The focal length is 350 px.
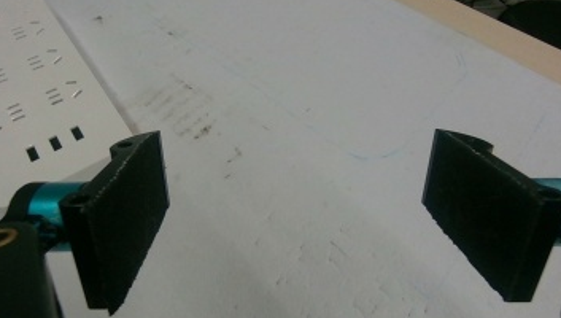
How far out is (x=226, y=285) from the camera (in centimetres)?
19.4

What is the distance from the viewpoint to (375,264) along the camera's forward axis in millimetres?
208

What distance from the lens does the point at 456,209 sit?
0.320 feet

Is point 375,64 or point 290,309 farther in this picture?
point 375,64

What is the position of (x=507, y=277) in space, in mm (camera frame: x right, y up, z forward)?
(53, -28, 81)

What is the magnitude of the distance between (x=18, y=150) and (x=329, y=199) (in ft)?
0.645

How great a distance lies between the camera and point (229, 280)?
19.6cm

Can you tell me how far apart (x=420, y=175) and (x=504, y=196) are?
17.3 cm

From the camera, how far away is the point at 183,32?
321 mm

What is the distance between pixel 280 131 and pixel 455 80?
16.6 centimetres

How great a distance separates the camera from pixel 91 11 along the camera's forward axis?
334 millimetres

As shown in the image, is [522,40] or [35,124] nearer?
[35,124]

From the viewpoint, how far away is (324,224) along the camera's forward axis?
0.723ft

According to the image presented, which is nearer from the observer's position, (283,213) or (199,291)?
(199,291)

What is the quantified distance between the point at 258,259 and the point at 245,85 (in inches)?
5.79

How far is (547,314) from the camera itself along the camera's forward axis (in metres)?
0.201

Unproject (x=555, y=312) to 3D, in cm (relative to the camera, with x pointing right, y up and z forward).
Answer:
(15.9, -8.9, 20.2)

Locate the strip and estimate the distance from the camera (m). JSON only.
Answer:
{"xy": [18, 83], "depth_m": 0.234}
